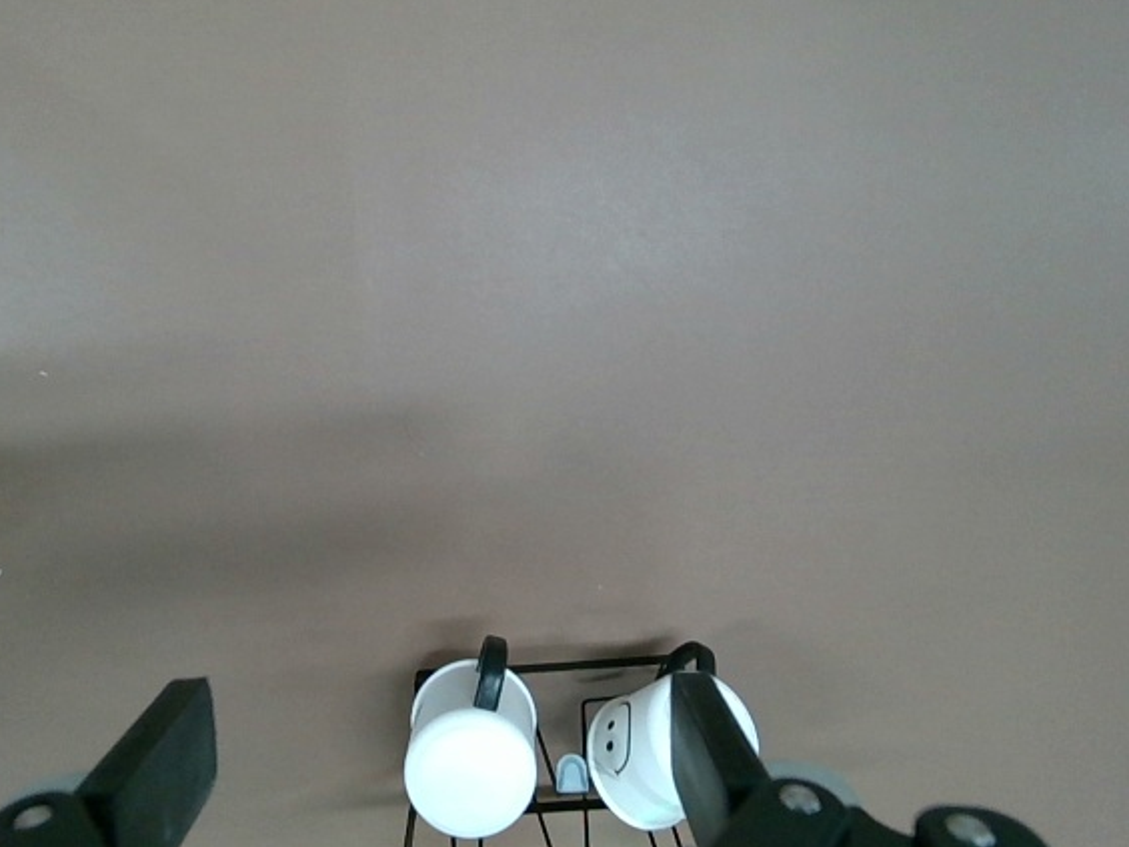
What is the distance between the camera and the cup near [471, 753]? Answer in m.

about 0.496m

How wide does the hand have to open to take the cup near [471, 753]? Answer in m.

about 0.080m

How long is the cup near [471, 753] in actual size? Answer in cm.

about 11.7cm

